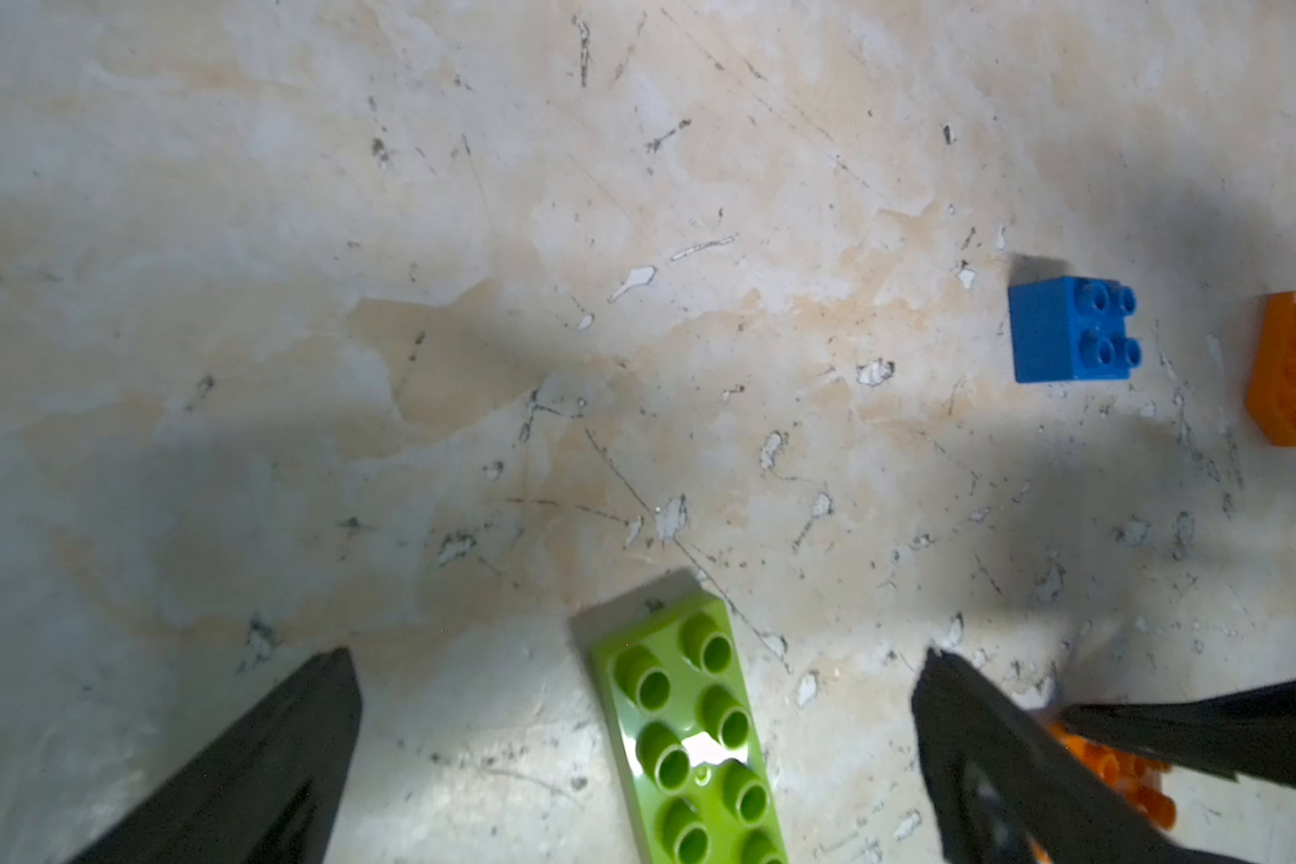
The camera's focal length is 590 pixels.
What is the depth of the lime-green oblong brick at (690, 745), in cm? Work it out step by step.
Real span ~ 3.1 cm
Opposite edges: (618, 765), (755, 729)
Apparent span = sqrt((755 - 618)**2 + (765 - 729)**2) = 142 px
Distance from the camera = focal length * real span / apparent span = 590 * 3.1 / 142 = 12.9 cm
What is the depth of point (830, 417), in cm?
16.9
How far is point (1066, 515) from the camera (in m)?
0.21
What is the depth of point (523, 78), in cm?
14.1
